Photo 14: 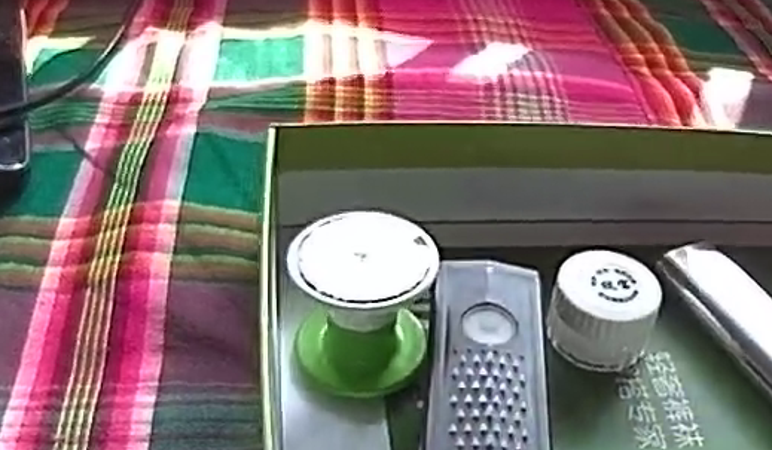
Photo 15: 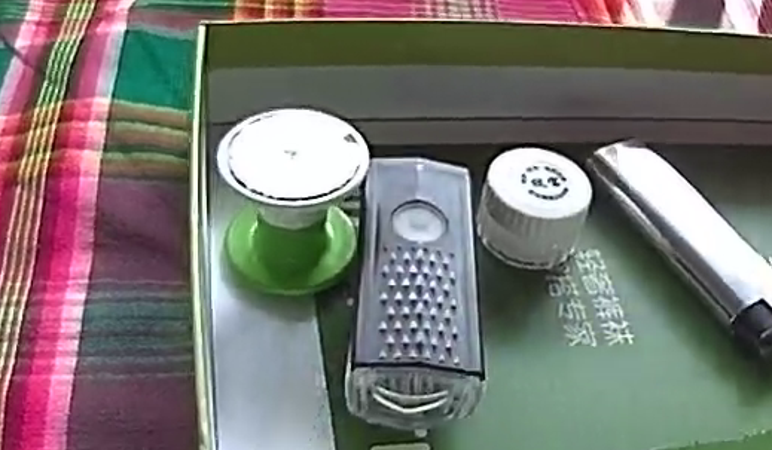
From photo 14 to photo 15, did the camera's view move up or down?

down

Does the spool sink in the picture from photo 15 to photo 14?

yes

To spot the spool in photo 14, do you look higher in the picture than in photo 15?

no

